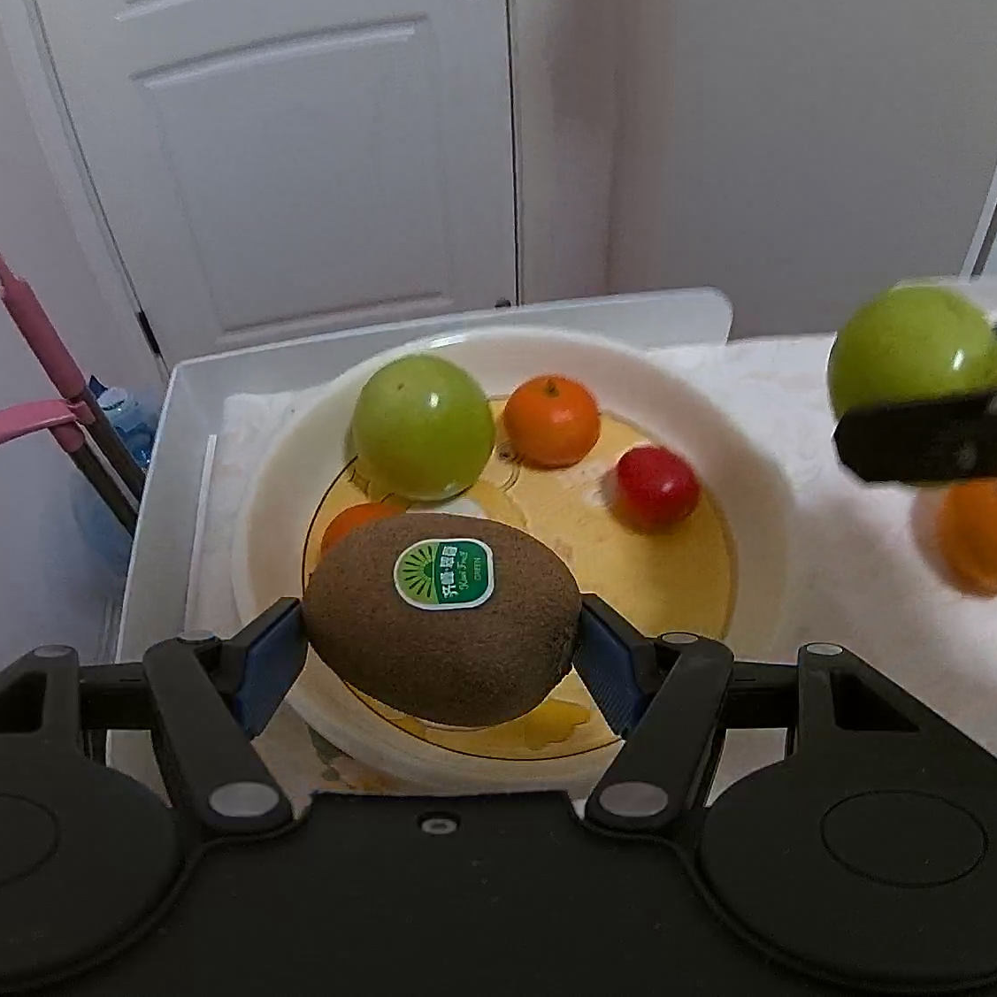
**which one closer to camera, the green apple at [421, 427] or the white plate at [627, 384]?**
green apple

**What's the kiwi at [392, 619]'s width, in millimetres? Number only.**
59

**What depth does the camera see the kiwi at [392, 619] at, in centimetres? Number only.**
12.9

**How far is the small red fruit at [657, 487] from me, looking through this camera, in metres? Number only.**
0.234

